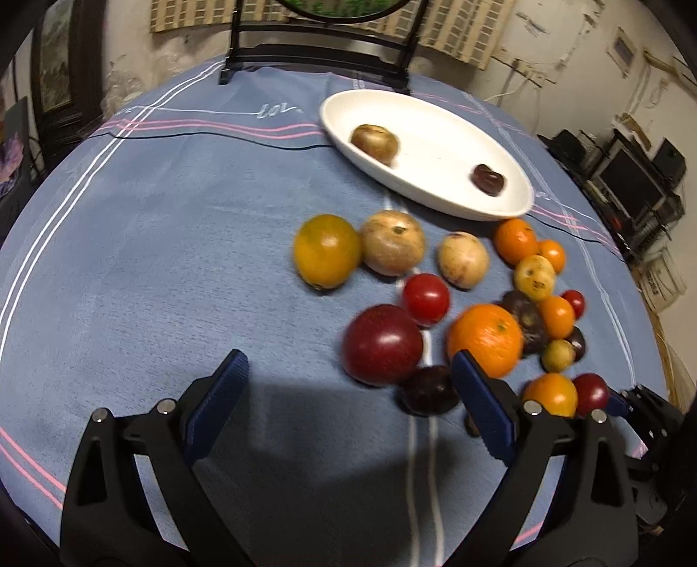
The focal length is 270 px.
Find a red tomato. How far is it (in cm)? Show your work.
Pixel: (424, 294)
Edge pixels: (408, 278), (443, 317)
Span in pixels = √((443 − 408)² + (317 − 278)²) = 52 px
True span ≈ 2.9 cm
Distance from the camera = focal length × true span ÷ span in pixels = 270 × 2.9 ÷ 52 = 15.1 cm
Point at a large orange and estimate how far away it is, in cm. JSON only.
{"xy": [487, 331], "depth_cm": 12.2}
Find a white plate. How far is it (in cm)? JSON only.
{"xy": [441, 148], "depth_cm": 29.7}
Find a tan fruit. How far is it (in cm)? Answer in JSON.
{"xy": [463, 257], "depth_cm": 16.5}
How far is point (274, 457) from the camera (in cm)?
9.8
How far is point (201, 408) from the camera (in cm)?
6.8
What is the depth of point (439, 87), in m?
0.52
